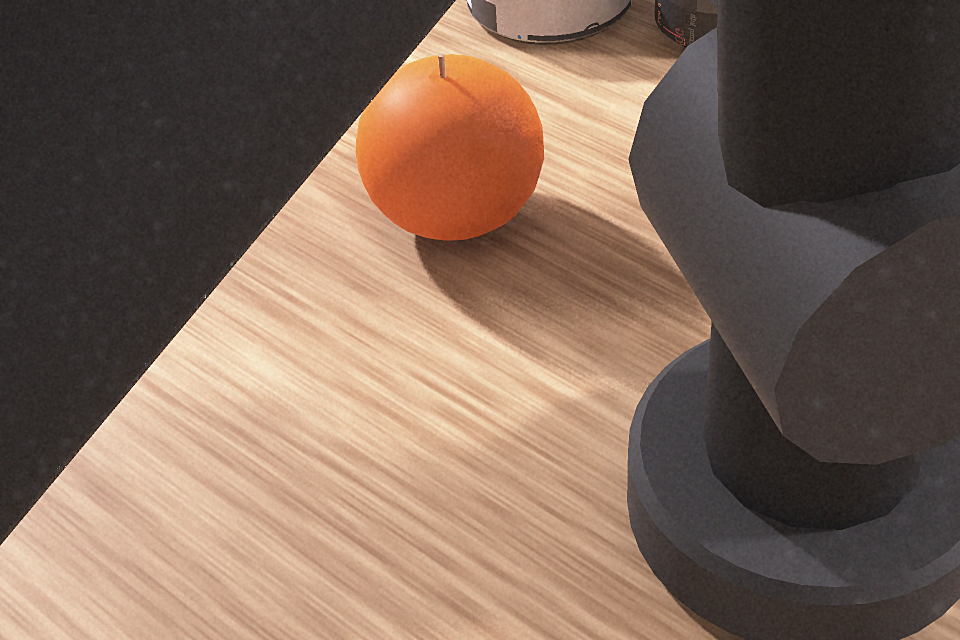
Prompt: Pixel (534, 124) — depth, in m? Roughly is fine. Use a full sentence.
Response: Pixel (534, 124) appears at a camera distance of 0.58 m.

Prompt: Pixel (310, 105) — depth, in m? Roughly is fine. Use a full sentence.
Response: Pixel (310, 105) appears at a camera distance of 0.21 m.

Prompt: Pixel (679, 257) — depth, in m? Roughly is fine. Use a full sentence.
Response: Pixel (679, 257) appears at a camera distance of 0.42 m.

